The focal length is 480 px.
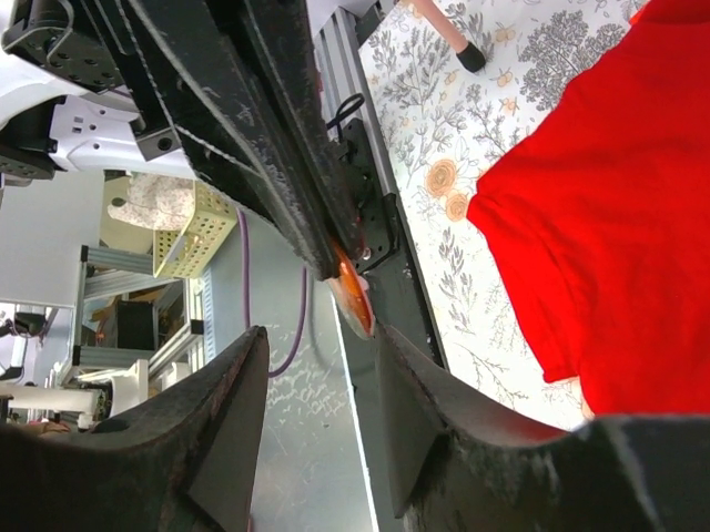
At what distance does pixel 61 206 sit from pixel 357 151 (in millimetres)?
2107

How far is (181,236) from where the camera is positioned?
80.3cm

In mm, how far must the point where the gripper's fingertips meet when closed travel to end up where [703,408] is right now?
271

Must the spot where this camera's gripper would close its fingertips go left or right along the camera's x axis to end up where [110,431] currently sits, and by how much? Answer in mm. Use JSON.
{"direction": "left", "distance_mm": 23}

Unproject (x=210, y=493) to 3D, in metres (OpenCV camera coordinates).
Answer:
(-0.023, 0.036, 0.073)

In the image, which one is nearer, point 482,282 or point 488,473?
point 488,473

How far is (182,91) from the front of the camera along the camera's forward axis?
16.2 centimetres

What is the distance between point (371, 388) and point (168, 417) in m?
0.455

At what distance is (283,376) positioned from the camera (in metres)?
0.648

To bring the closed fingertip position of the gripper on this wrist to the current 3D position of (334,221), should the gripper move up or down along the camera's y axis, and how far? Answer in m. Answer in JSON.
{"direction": "up", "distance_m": 0.034}

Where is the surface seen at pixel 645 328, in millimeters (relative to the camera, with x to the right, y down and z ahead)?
(187, 41, 320)

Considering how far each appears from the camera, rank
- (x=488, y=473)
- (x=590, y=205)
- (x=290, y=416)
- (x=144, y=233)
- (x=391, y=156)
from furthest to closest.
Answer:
(x=144, y=233), (x=290, y=416), (x=391, y=156), (x=590, y=205), (x=488, y=473)

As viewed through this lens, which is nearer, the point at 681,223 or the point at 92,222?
the point at 681,223

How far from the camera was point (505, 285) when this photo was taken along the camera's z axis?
0.409 metres

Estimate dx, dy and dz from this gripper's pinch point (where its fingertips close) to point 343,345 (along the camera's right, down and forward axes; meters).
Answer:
(-0.004, 0.072, 0.411)

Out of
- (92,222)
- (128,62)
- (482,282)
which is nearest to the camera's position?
(128,62)

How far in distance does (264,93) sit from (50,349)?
274.2cm

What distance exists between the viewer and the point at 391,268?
20.58 inches

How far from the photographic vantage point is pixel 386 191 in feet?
1.808

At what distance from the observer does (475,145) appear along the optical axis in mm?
465

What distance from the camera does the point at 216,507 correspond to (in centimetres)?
7.8

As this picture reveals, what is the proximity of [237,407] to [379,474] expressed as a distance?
432mm

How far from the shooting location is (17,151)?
1.365ft

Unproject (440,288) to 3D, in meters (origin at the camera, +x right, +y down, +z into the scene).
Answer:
(0.082, 0.022, 0.468)

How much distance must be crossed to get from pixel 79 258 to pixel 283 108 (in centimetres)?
237.9

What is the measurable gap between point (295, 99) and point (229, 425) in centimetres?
9.6
